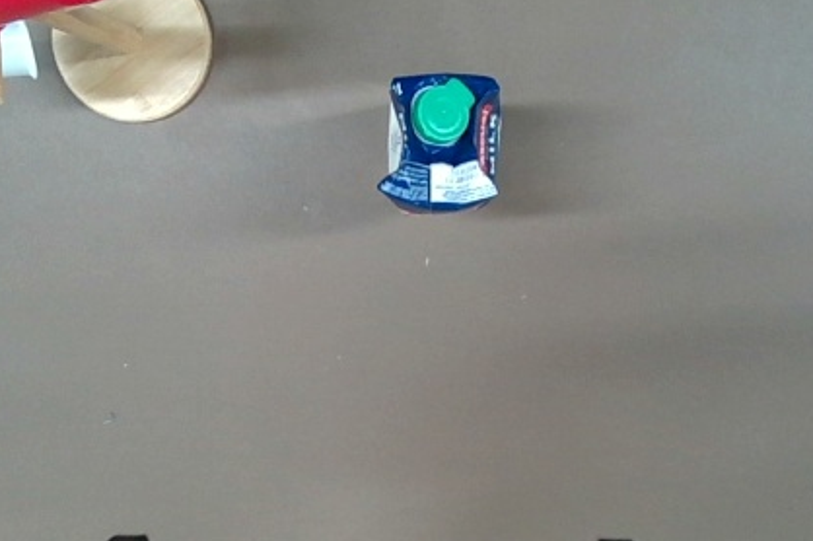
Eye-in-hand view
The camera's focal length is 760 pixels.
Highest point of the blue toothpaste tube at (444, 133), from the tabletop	199 mm
